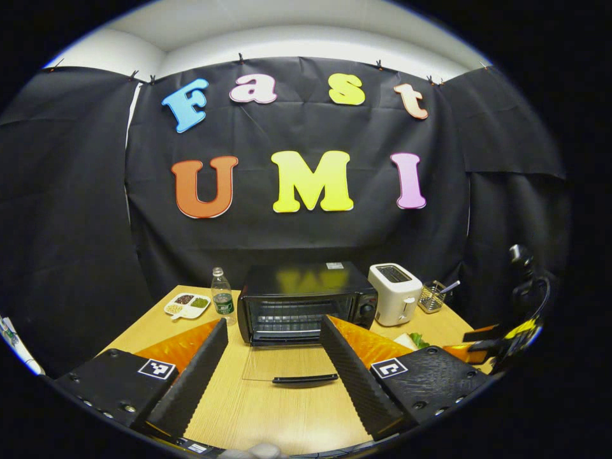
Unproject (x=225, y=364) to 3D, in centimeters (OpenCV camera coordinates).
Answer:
(-18.1, 37.7, 36.1)

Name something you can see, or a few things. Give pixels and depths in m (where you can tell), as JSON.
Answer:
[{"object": "divided white dish", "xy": [187, 305], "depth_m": 0.564}, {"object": "black electric oven", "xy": [304, 299], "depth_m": 0.414}, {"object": "water bottle", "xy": [222, 296]}]

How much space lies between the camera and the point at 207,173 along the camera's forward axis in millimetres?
761

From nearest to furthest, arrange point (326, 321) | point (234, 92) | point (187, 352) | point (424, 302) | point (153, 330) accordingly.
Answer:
point (187, 352), point (326, 321), point (153, 330), point (424, 302), point (234, 92)

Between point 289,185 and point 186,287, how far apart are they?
669mm

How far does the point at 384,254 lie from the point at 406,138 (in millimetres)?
631

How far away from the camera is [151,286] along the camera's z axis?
76.6 cm

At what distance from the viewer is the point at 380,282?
55.3 cm

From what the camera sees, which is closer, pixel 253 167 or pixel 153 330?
pixel 153 330

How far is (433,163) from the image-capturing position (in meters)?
0.821

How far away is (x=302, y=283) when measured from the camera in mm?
470

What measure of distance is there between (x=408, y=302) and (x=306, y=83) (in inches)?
42.56

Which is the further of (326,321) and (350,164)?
(350,164)

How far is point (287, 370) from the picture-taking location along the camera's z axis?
366mm

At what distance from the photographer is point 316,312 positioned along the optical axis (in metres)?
0.562

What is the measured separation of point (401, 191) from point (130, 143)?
1286mm

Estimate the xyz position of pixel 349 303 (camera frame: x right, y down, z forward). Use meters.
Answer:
(0.109, 0.199, 0.454)

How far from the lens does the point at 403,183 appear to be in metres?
0.827
